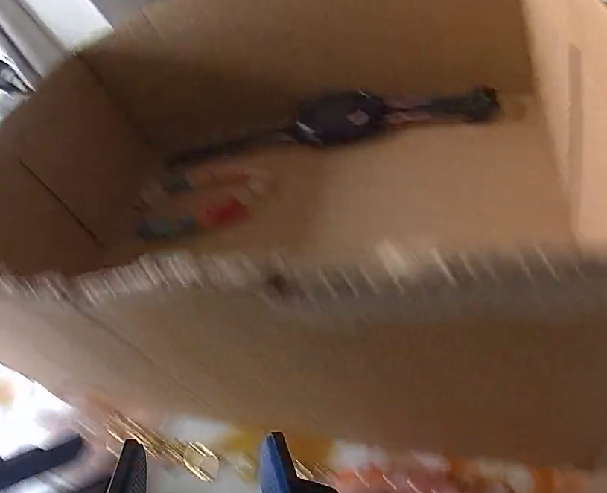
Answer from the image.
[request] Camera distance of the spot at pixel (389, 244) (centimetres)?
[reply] 21.2cm.
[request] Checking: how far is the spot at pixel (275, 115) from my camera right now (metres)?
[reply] 0.320m.
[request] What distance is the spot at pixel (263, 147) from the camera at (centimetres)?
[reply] 30.0cm.
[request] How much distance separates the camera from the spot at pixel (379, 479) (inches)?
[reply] 5.8in.
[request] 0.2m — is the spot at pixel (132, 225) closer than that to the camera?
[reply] No.
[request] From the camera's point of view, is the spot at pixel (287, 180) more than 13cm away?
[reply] Yes.
